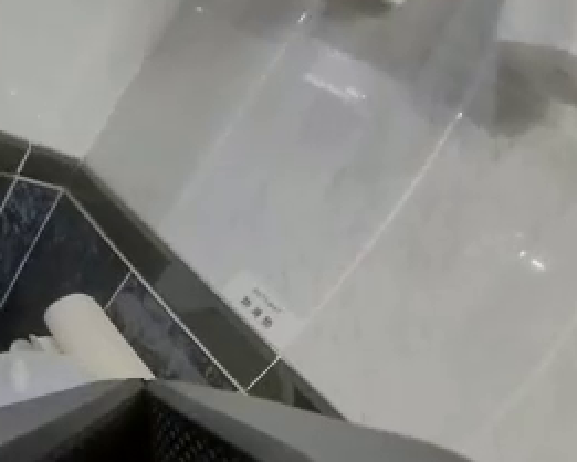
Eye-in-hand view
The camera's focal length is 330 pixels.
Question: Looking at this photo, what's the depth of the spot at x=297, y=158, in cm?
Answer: about 41.9 centimeters

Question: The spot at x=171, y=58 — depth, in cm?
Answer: about 47.5 centimeters

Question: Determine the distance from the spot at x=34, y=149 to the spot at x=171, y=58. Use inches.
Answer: about 10.7 inches

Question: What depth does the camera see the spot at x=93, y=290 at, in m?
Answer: about 0.475 meters

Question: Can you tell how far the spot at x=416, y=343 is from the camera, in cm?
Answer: about 37.6 centimeters

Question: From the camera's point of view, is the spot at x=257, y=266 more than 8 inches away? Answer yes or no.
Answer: yes

